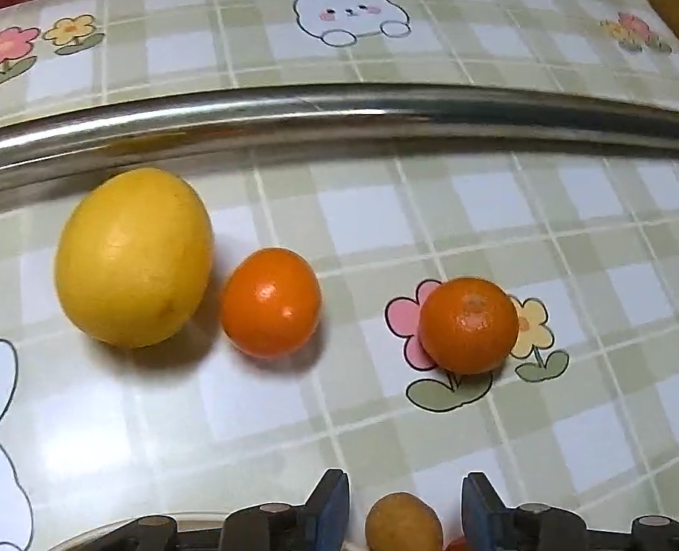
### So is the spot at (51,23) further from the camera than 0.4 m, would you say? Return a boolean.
False

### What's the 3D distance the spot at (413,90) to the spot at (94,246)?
0.155 m

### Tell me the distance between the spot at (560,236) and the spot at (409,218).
0.078 m

